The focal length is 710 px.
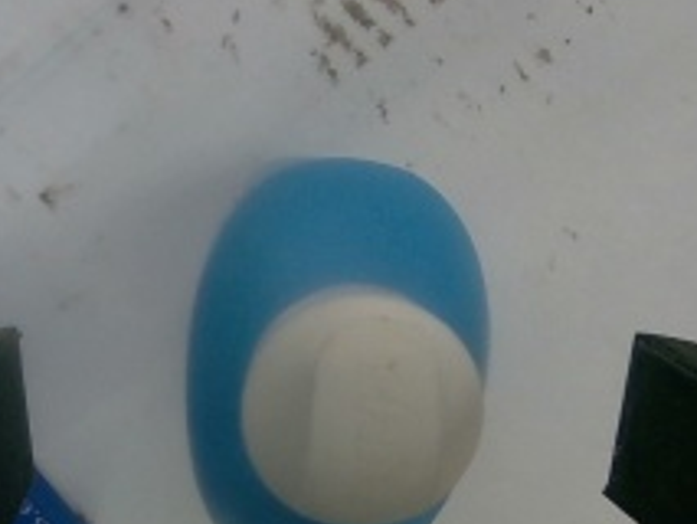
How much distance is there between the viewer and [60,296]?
10.60 inches

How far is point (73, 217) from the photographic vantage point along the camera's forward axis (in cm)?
26.7

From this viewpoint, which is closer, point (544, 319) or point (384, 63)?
point (384, 63)

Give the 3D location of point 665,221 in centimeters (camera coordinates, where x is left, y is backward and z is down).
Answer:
(-12.3, -29.9, -1.5)

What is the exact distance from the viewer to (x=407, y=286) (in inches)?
4.13

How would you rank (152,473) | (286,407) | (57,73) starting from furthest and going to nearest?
(152,473) → (57,73) → (286,407)

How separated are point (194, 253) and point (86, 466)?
10.0 cm

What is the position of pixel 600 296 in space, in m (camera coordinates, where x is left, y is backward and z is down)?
(-0.099, -0.299, 0.014)

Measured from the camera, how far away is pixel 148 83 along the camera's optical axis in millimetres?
266

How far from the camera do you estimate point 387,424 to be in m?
0.09

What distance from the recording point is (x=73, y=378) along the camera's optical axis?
274mm

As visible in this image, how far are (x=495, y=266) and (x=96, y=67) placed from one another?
17.2 cm

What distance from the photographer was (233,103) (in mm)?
271

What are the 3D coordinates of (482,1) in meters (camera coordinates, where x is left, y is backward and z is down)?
(-0.048, -0.280, -0.096)

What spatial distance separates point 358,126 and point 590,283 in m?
0.11

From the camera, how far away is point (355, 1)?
27.3 cm

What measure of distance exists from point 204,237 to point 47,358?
0.08 m

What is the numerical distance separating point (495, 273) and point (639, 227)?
0.06 metres

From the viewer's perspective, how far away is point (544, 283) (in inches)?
11.65

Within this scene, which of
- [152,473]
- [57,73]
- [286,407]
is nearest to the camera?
[286,407]

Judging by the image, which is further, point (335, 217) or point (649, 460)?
point (335, 217)

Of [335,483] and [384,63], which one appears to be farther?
[384,63]

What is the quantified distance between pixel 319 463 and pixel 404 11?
22.1 centimetres
